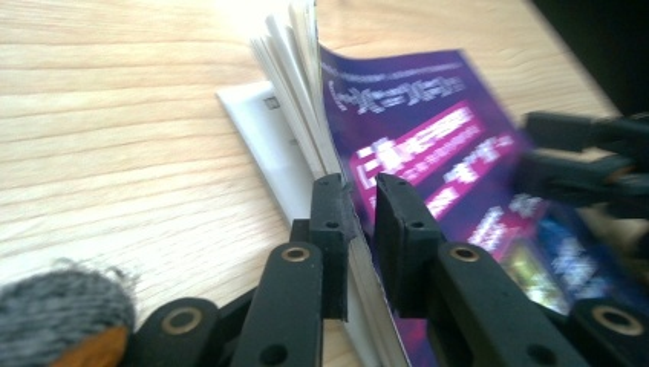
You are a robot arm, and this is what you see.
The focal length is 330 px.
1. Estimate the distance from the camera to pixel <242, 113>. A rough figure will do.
I'd say 14 centimetres.
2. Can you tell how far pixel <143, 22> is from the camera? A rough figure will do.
The camera is 14 centimetres from pixel <143, 22>.
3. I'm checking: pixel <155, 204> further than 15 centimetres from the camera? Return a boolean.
False
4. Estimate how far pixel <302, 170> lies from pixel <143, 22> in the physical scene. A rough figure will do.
It comes to 9 centimetres.
